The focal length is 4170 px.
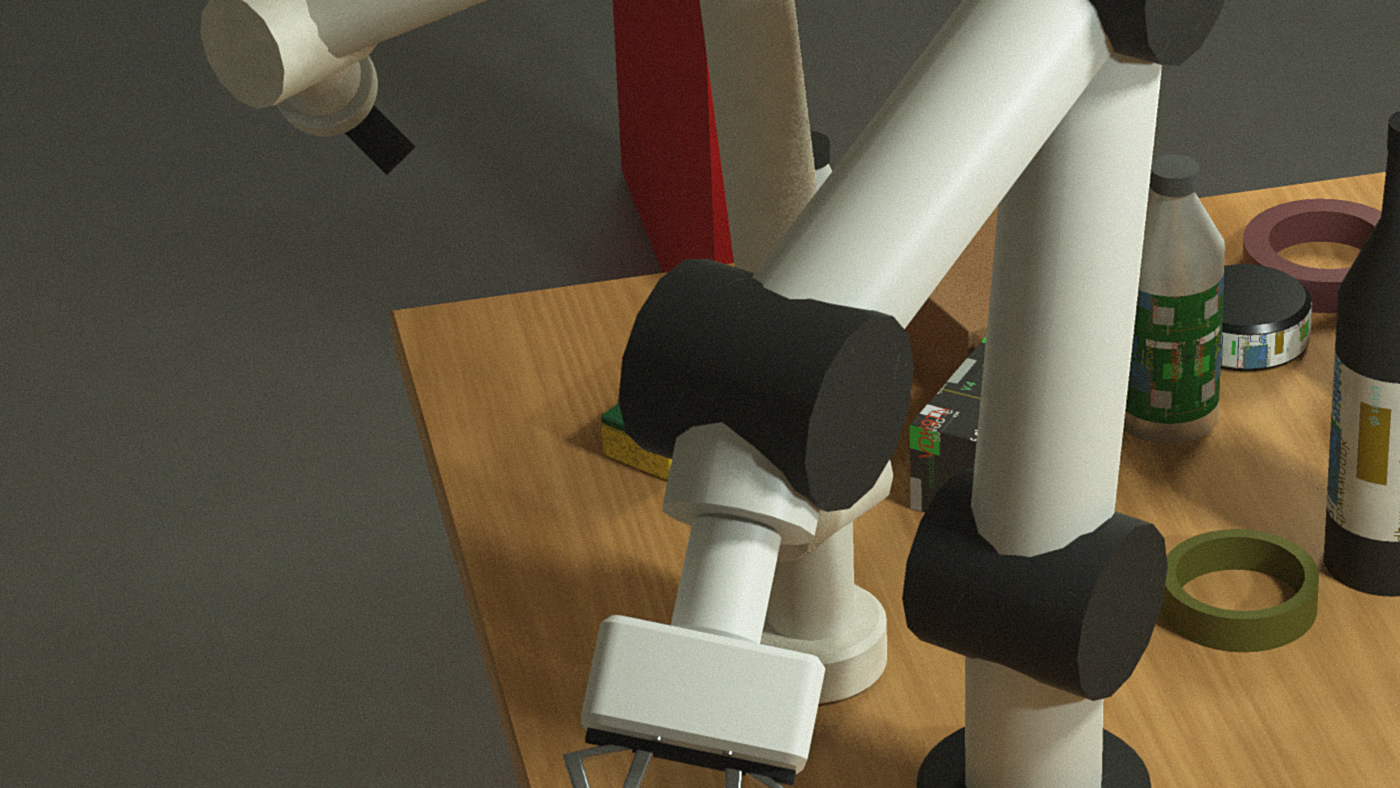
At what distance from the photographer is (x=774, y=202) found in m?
2.263

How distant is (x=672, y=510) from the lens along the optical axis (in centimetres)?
199.3

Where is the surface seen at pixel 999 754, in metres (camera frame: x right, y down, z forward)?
(0.161, 0.194, 2.239)

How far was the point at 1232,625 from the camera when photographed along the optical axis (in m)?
2.427

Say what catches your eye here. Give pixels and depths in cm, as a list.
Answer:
- bottle (1176, 312): 257.3 cm

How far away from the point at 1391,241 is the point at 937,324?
0.385 meters

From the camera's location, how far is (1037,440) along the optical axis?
2.141m

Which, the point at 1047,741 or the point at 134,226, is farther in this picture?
the point at 134,226

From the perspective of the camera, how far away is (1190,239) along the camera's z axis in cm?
255.7

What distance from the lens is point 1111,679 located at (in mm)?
2202

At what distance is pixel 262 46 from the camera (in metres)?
2.234

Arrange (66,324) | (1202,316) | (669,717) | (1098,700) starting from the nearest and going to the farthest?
(669,717), (1098,700), (1202,316), (66,324)

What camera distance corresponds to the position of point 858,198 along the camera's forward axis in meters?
1.996

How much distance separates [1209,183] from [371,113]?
76.04 inches

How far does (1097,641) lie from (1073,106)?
29.3 centimetres

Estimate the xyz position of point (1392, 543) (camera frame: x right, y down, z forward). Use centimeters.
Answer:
(40.8, 8.8, 245.8)

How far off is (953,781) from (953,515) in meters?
0.174

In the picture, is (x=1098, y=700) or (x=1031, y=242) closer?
(x=1031, y=242)
